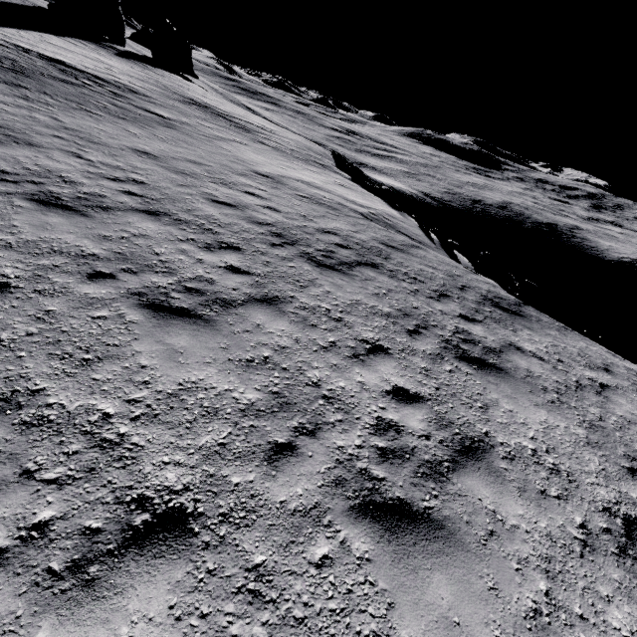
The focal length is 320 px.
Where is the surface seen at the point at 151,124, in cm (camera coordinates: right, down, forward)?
(-788, -916, 1506)

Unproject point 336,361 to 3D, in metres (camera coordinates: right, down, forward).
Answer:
(0.30, 0.71, 5.21)

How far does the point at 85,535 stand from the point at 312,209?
11.2 m

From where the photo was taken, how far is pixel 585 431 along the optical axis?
18.7 feet

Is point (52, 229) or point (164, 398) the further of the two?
point (52, 229)

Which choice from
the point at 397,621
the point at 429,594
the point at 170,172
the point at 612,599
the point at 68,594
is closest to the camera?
the point at 68,594

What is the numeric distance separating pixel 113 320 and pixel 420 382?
15.8 ft

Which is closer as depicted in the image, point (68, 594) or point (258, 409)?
point (68, 594)

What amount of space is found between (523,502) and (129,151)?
1379 centimetres

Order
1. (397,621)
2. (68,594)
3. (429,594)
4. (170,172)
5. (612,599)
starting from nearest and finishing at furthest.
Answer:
(68,594) → (397,621) → (429,594) → (612,599) → (170,172)

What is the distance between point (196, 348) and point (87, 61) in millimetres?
29216

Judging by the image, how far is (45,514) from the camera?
8.44ft

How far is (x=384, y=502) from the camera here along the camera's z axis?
11.5ft

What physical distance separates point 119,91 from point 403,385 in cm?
2304

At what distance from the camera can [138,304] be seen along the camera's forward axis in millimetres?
4906

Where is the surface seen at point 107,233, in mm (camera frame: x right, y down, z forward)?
(-4162, -1682, 6297)

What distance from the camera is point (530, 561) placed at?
345cm

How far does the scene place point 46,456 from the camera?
2900mm

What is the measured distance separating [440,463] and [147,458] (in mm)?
3472

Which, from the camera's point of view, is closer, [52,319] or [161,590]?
[161,590]

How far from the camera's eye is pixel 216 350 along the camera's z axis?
4.60 meters

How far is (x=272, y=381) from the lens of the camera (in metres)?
4.44

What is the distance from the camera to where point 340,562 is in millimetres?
2912
